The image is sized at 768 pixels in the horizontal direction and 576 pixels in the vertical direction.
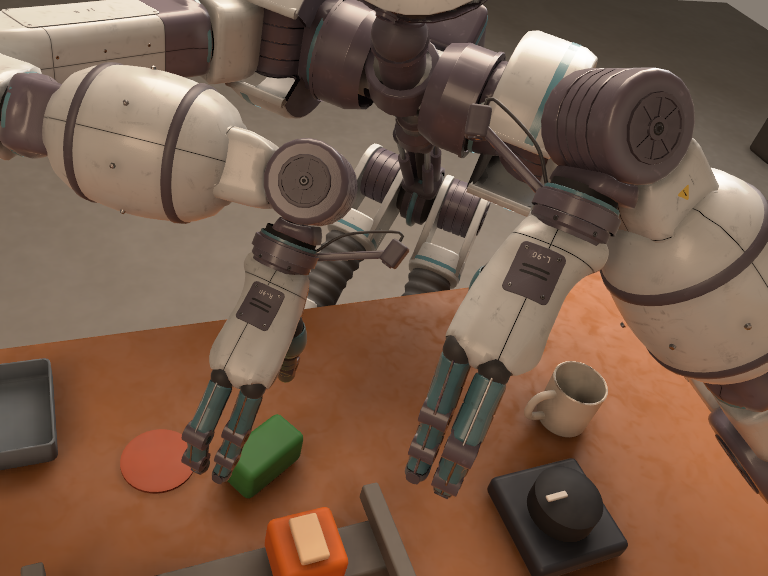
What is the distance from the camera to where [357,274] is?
2354 mm

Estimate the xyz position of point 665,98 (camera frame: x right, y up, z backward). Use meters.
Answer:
(0.192, 0.129, -0.495)

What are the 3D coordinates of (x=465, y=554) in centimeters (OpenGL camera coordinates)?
(9.5, -31.0, -84.8)

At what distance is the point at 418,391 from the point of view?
1015mm

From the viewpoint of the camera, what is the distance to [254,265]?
698 millimetres

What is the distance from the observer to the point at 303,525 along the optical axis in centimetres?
74.0

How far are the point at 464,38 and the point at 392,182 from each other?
1.569 ft

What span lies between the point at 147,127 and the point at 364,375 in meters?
0.491

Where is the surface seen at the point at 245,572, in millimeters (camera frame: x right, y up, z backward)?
(-143, -294, -752)

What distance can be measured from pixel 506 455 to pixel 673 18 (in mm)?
4692

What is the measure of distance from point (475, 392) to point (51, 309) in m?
1.791

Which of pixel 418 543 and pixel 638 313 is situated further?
pixel 418 543

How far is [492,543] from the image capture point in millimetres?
865

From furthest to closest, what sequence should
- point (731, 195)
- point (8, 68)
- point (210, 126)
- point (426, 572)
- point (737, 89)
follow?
1. point (737, 89)
2. point (426, 572)
3. point (8, 68)
4. point (210, 126)
5. point (731, 195)

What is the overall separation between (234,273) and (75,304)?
0.463 m

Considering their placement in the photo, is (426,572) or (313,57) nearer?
(426,572)

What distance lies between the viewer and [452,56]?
0.962 m

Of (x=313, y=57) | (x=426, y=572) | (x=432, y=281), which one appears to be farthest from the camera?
(x=432, y=281)

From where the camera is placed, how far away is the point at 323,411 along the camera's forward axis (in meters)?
0.958

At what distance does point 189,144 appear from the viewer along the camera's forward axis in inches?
25.66

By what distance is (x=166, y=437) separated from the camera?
0.879 m

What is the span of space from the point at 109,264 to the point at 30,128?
1.561 m
